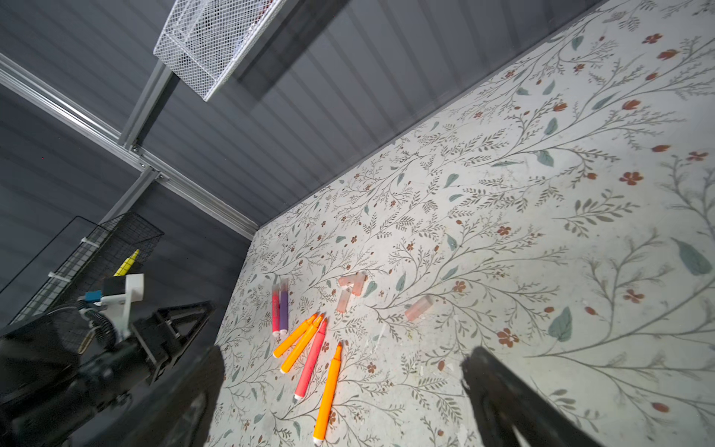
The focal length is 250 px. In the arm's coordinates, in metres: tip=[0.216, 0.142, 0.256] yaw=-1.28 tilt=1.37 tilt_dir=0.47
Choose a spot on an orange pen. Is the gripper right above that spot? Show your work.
Orange pen: pixel (304, 326)
Where the gripper would land: (523, 444)
Offset right in the image ≈ -0.293 m
Offset up in the image ≈ 0.187 m
Image right, in the arm's axes = (cos(yaw), sin(yaw)) = (cos(-1.28), sin(-1.28)) = (0.287, -0.958)
Image up, in the arm's axes = (-sin(yaw), cos(yaw)) = (0.958, 0.287)
Move = offset right · image right + offset up · image up = -0.293 · (0.287, -0.958) + 0.187 · (0.958, 0.287) = (0.095, 0.334) m
Goal = tip + move = (0.216, 0.142) + (0.095, 0.334) = (0.311, 0.476) m
Length of the move = √(0.095² + 0.334²) = 0.347 m
Lined up (within 0.02 m)? 0.347 ≥ 0.02, so no
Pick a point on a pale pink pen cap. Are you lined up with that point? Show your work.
Pale pink pen cap: pixel (423, 304)
Where the gripper would land: (523, 444)
Offset right in the image ≈ -0.055 m
Offset up in the image ≈ 0.143 m
Image right, in the arm's axes = (cos(yaw), sin(yaw)) = (cos(-1.28), sin(-1.28)) = (0.287, -0.958)
Image up, in the arm's axes = (-sin(yaw), cos(yaw)) = (0.958, 0.287)
Move = offset right · image right + offset up · image up = -0.055 · (0.287, -0.958) + 0.143 · (0.958, 0.287) = (0.121, 0.094) m
Goal = tip + move = (0.216, 0.142) + (0.121, 0.094) = (0.337, 0.236) m
Length of the move = √(0.121² + 0.094²) = 0.153 m
Lined up (within 0.02 m)? 0.153 ≥ 0.02, so no
